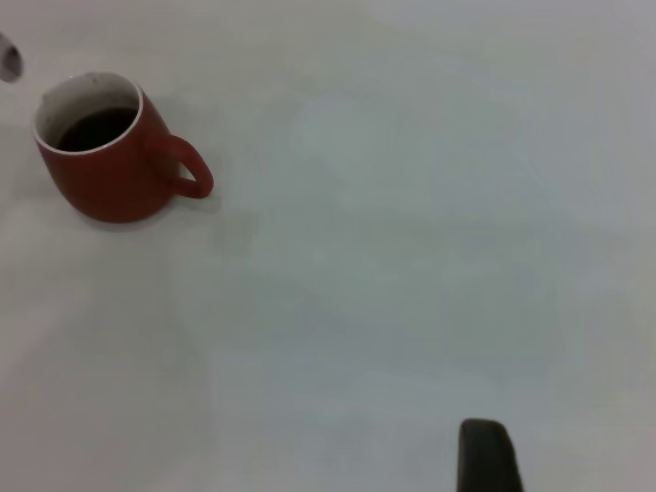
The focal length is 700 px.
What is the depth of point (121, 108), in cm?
56.1
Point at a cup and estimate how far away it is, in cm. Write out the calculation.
Pixel: (109, 165)
Endpoints: (66, 198), (159, 115)
Apparent span = sqrt((159 - 66)^2 + (198 - 115)^2) = 125 px
Physical span: about 9.9 cm
Distance = focal length * physical span / apparent span = 700 * 9.9 / 125 = 55.4 cm
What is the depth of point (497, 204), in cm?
58.2
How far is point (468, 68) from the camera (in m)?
0.653
